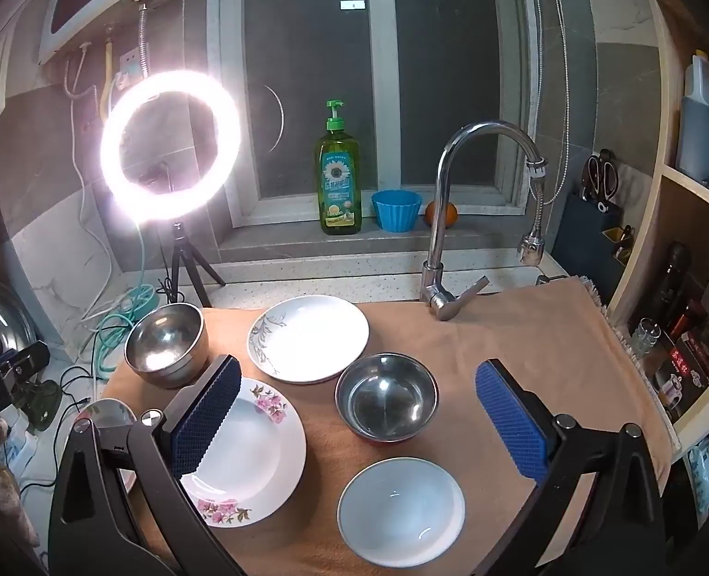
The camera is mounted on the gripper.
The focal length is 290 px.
Is the cloth-covered counter seen at (516, 335) at less than 700 millimetres from the camera?
yep

Is the spot at (295, 504) farther from the camera than the spot at (140, 353), or is it the other way around?
the spot at (140, 353)

Give me the depth of the spot at (578, 182). I need it in millimetres. A rough figure will do.
approximately 493 millimetres

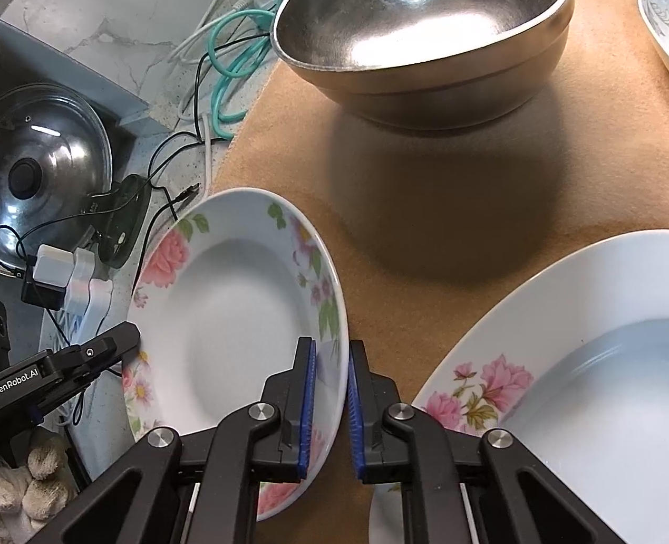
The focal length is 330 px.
Is the tan cloth mat seen at (429, 206) at less than 70 millimetres from the camera?
nope

Is the spot at (233, 311) farther from the camera than the spot at (71, 405), or is it the other way around?
the spot at (71, 405)

Give me the depth of the large brushed-steel bowl seen at (423, 26). I need it in millimetres. A rough figure will do.
approximately 135 millimetres

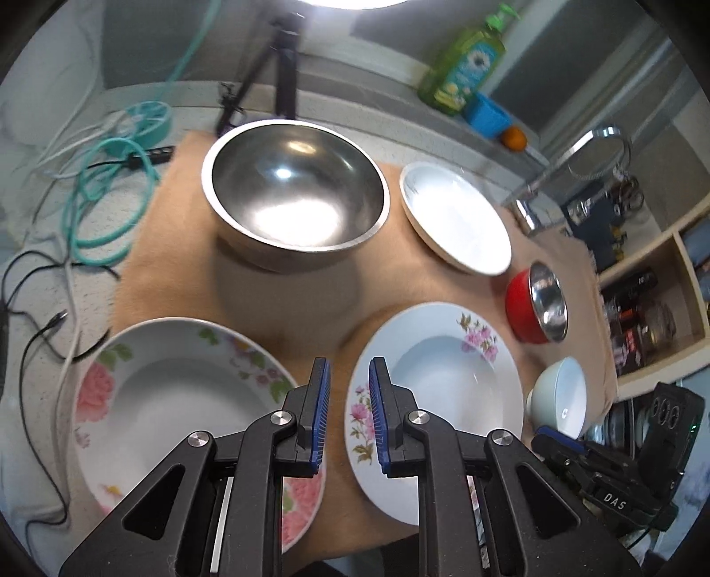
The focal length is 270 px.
Is the large steel bowl seen at (292, 195) at less than 460 millimetres from the camera?
yep

Is the red bowl seen at (532, 306) farther from the camera than the plain white plate seen at (457, 221), or is it the other way around?
the plain white plate

Give me the depth of the spot at (427, 433). I need it in millimetres. A rough figure will do.
approximately 70 millimetres

